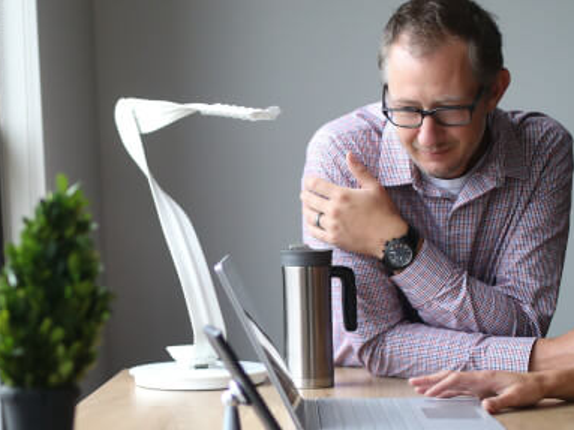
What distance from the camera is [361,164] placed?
2.01 meters

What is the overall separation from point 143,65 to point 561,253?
138cm

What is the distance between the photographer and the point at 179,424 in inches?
58.7

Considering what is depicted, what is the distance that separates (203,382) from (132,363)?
116 cm

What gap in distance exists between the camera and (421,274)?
185 centimetres

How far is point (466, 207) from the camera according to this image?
1.97m

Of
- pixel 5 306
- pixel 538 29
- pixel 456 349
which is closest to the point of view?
pixel 5 306

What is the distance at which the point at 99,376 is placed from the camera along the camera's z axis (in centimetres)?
276

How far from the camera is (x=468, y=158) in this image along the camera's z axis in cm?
195

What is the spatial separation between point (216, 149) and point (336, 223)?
43.2 inches

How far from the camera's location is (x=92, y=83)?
2840 mm

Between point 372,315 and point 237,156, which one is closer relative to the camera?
point 372,315

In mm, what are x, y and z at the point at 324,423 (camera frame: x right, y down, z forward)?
(52, 290, 1444)

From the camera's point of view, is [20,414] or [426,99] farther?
[426,99]

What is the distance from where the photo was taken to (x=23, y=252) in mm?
1073

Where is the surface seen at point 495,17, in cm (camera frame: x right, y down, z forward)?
(57, -54, 286)

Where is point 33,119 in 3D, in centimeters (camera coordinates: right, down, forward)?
(-57, -21, 234)

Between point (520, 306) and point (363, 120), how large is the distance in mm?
478

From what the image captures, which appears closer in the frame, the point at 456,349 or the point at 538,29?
the point at 456,349

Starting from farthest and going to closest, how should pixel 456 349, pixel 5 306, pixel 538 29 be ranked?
pixel 538 29, pixel 456 349, pixel 5 306

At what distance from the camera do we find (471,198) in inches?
77.2

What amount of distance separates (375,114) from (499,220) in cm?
33

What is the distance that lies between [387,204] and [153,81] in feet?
4.00
